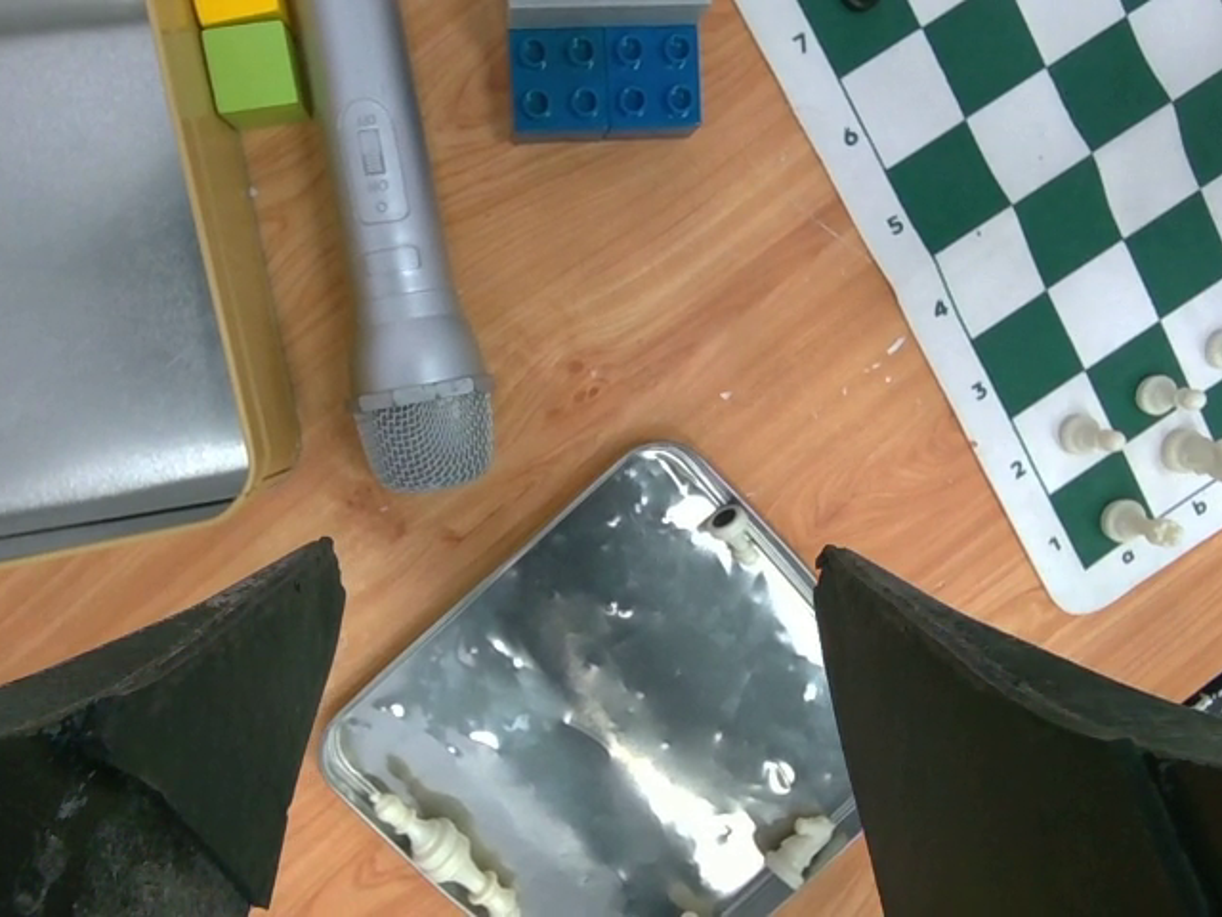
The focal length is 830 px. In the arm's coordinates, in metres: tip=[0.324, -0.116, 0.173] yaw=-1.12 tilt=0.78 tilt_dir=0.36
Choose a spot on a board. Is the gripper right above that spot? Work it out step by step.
Board: at (1096, 153)
Spot straight below the gripper: (541, 464)
Gap right in the picture ≈ 0.212 m
Gap up in the picture ≈ 0.122 m
Picture right, in the arm's axes = (cos(yaw), sin(yaw)) = (cos(-1.12), sin(-1.12)) = (0.436, -0.900)
Picture up, in the arm's axes = (-sin(yaw), cos(yaw)) = (0.900, 0.436)
Move = gap right * picture right + gap up * picture up = 0.212 * (0.436, -0.900) + 0.122 * (0.900, 0.436) = (0.202, -0.138) m
Target = tip + move = (0.324, -0.116) + (0.202, -0.138) = (0.526, -0.254) m
Length of the move = sqrt(0.202^2 + (-0.138)^2) = 0.245 m
Lined up (within 0.02 m)? 0.245 >= 0.02, so no
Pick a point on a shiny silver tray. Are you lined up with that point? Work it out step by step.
Shiny silver tray: at (596, 721)
Spot straight below the gripper: (541, 464)
Gap right in the picture ≈ 0.023 m
Gap up in the picture ≈ -0.102 m
Picture right, in the arm's axes = (cos(yaw), sin(yaw)) = (cos(-1.12), sin(-1.12)) = (0.436, -0.900)
Picture up, in the arm's axes = (-sin(yaw), cos(yaw)) = (0.900, 0.436)
Move = gap right * picture right + gap up * picture up = 0.023 * (0.436, -0.900) + (-0.102) * (0.900, 0.436) = (-0.082, -0.065) m
Target = tip + move = (0.324, -0.116) + (-0.082, -0.065) = (0.242, -0.181) m
Length of the move = sqrt((-0.082)^2 + (-0.065)^2) = 0.105 m
Lined up (within 0.02 m)? 0.105 >= 0.02, so no
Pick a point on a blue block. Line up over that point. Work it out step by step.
Blue block: at (652, 48)
Spot straight below the gripper: (541, 464)
Gap right in the picture ≈ 0.034 m
Gap up in the picture ≈ 0.141 m
Picture right, in the arm's axes = (cos(yaw), sin(yaw)) = (cos(-1.12), sin(-1.12)) = (0.436, -0.900)
Picture up, in the arm's axes = (-sin(yaw), cos(yaw)) = (0.900, 0.436)
Move = gap right * picture right + gap up * picture up = 0.034 * (0.436, -0.900) + 0.141 * (0.900, 0.436) = (0.142, 0.031) m
Target = tip + move = (0.324, -0.116) + (0.142, 0.031) = (0.466, -0.085) m
Length of the move = sqrt(0.142^2 + 0.031^2) = 0.145 m
Lined up already (within 0.02 m)? 0.145 >= 0.02, so no
